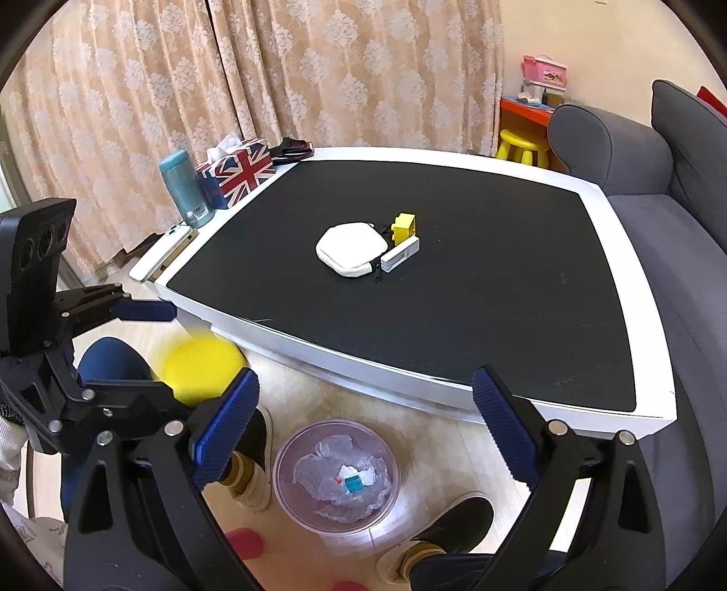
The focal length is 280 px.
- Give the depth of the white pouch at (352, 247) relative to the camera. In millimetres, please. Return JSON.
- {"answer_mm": 332}
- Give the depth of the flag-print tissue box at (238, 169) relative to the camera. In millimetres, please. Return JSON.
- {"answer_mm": 499}
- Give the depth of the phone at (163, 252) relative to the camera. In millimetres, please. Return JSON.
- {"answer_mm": 405}
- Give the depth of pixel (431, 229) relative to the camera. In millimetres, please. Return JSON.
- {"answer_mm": 371}
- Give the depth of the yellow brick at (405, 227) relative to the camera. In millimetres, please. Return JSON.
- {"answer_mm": 329}
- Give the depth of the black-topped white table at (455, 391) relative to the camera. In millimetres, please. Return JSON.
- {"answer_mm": 226}
